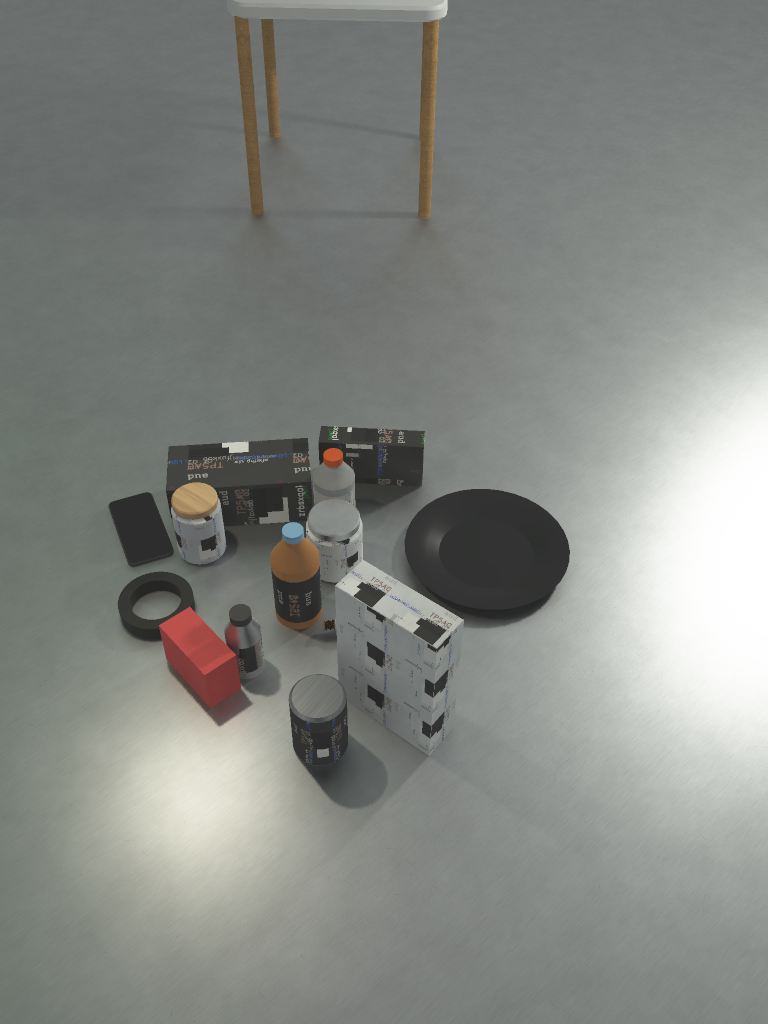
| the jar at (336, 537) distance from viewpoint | 5.1 feet. |
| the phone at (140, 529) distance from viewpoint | 5.5 feet. |
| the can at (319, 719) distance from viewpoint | 4.3 feet. |
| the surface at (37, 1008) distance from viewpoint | 3.8 feet. |
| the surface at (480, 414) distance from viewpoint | 6.2 feet. |
